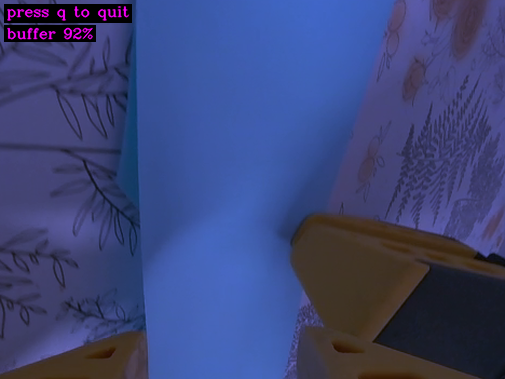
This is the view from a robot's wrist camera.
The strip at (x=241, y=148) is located 5cm from the end effector's fingertips.
